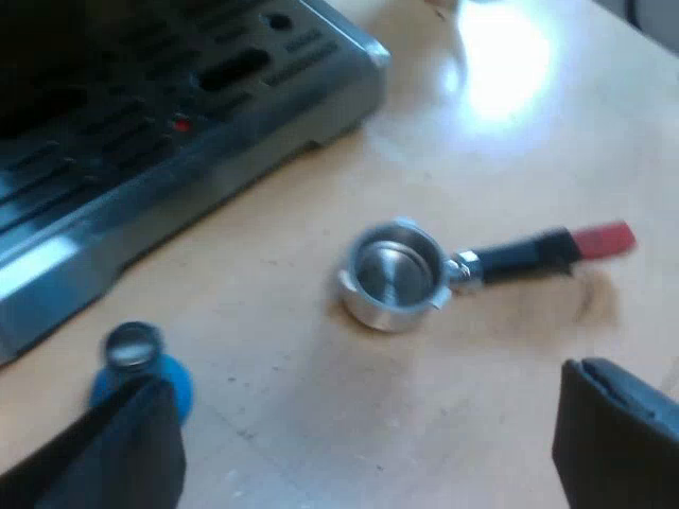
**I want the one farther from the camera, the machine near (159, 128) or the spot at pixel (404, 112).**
spot at pixel (404, 112)

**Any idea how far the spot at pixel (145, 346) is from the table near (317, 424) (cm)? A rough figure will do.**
11

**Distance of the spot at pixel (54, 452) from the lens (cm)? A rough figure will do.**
9

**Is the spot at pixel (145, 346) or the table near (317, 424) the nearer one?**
spot at pixel (145, 346)

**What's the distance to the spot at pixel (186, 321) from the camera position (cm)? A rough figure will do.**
36

